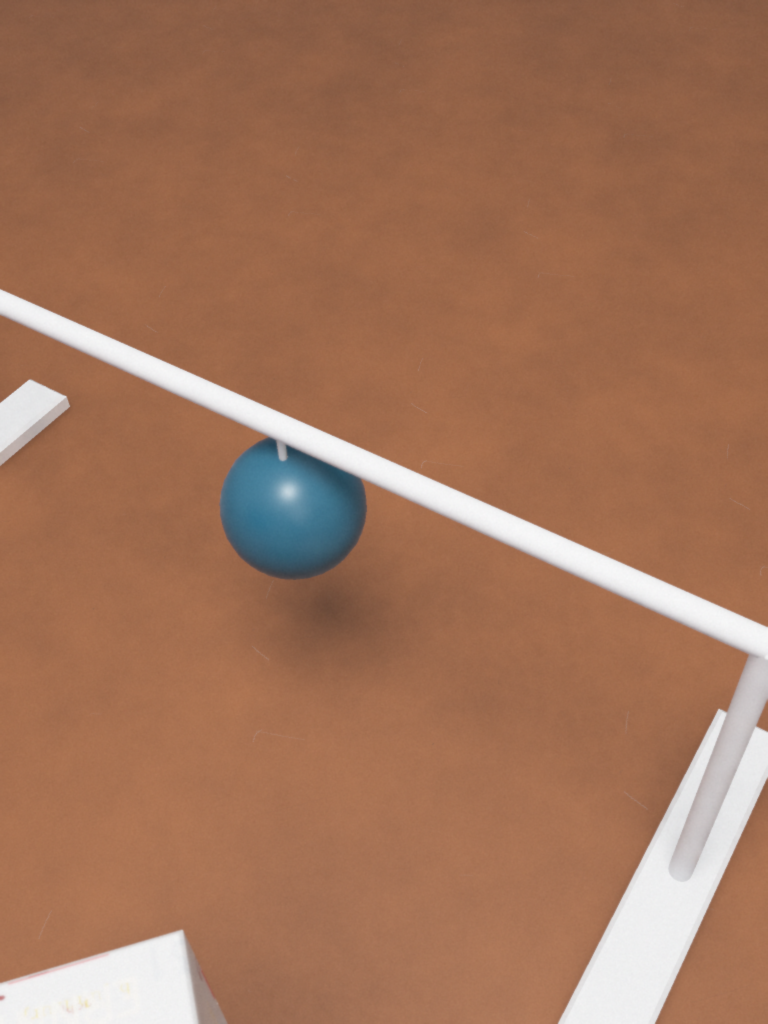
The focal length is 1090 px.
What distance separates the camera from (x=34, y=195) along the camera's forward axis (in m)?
0.806

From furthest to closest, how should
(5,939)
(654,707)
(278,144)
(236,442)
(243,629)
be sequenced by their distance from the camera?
(278,144) → (236,442) → (243,629) → (654,707) → (5,939)

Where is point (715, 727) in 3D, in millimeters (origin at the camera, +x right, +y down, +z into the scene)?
(146, 95, 481)

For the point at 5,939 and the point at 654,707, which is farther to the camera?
the point at 654,707

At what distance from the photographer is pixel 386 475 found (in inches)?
14.40

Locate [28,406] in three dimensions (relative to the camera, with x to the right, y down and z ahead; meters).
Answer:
(-0.207, -0.062, 0.636)

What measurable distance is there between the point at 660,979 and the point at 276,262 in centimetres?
50.8

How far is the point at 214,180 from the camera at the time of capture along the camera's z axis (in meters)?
0.810

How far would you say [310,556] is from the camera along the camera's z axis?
40.3 cm

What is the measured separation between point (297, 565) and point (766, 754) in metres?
0.225

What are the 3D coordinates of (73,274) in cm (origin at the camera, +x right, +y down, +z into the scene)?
(-21.1, -16.1, 74.0)

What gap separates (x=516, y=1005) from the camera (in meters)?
0.419

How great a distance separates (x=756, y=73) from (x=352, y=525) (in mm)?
674

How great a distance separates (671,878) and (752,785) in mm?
57

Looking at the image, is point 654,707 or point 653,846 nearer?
point 653,846

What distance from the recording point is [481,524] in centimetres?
35.2

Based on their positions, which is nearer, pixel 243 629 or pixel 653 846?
pixel 653 846

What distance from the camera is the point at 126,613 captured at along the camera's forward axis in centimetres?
55.0

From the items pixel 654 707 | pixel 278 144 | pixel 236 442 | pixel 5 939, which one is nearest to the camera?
pixel 5 939

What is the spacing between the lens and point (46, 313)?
42.9cm

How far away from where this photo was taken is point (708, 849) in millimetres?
445

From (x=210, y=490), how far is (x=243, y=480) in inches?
8.12

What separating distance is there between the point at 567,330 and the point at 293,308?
176 millimetres
